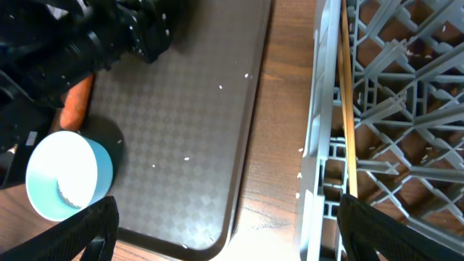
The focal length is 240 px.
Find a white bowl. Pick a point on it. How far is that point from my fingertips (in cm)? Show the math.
Where the fingertips would meet: at (229, 215), depth ~ 9.5 cm
White bowl: at (65, 174), depth ~ 35.5 cm
Ahead = object depth - fingertip depth = 35.5 - 9.5 = 26.0 cm
Right of the fingertips ~ -25.0 cm
Down from the fingertips ~ 3.4 cm
Distance = sqrt(ahead**2 + right**2 + down**2) = sqrt(26.0**2 + (-25.0)**2 + 3.4**2) = 36.2 cm
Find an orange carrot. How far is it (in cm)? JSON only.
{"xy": [76, 101], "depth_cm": 35.7}
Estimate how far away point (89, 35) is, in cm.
23.3
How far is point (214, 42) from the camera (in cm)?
34.0
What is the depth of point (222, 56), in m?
0.335
